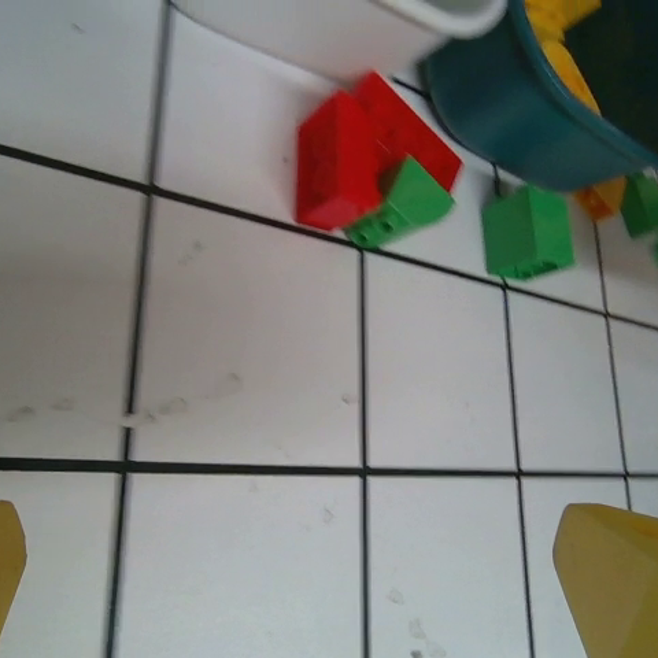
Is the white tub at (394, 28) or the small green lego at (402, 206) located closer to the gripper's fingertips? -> small green lego
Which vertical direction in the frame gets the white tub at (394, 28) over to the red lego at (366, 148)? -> down
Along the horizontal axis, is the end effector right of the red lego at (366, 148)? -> No
